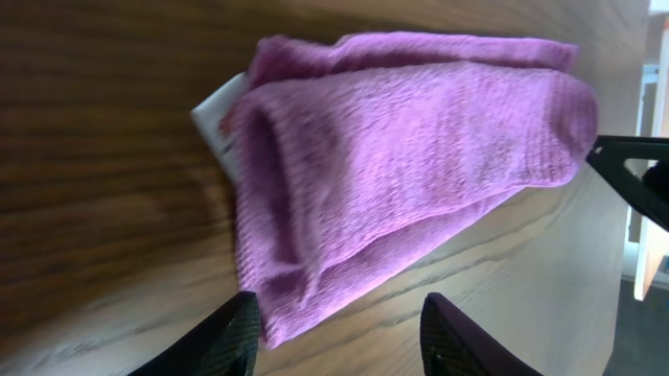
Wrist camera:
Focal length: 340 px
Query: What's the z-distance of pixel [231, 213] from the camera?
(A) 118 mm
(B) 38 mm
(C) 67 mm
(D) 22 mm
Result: (A)
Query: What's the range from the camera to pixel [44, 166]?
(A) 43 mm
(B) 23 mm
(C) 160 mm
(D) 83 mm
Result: (D)
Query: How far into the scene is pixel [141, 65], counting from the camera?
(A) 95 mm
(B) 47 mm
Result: (A)
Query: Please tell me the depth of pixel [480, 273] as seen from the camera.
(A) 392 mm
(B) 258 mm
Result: (B)
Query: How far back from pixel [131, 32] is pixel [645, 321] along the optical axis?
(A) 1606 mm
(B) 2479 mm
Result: (B)
